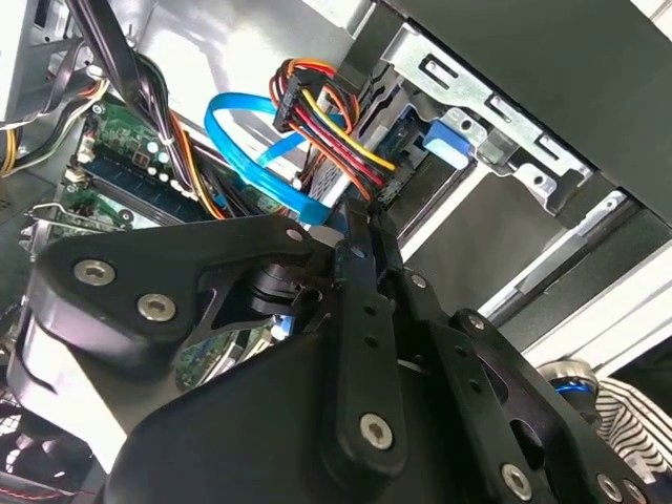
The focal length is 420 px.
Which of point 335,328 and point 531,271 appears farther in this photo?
point 531,271

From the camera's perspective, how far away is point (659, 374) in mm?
633

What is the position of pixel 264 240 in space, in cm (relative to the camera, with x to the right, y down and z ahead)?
(-1.8, -0.2, 10.6)

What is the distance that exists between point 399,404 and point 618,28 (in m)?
0.12

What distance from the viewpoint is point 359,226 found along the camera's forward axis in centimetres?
14.2

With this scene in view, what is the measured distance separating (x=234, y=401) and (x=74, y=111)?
0.30 meters

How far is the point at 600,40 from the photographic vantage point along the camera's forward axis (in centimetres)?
11.4

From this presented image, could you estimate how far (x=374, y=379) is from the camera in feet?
0.25

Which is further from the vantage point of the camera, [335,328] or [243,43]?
[243,43]

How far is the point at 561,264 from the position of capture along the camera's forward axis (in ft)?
0.52

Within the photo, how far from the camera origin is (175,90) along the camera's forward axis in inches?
11.72

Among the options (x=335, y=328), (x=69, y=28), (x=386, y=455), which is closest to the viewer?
(x=386, y=455)

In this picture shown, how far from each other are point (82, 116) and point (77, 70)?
5.7 centimetres

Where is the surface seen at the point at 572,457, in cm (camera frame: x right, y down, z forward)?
(5.0, 4.4, 8.6)

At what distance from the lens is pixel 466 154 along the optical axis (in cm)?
14.5

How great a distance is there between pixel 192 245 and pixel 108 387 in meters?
0.03

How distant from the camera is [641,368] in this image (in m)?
0.64

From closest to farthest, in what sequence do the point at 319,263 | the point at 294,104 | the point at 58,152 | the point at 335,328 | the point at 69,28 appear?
the point at 335,328
the point at 319,263
the point at 294,104
the point at 69,28
the point at 58,152

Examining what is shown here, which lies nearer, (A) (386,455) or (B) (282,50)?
(A) (386,455)

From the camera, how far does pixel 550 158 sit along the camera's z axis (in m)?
0.14

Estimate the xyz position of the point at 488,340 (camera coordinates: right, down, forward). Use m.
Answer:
(0.043, 0.025, 0.115)

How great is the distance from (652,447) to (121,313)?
79.2cm
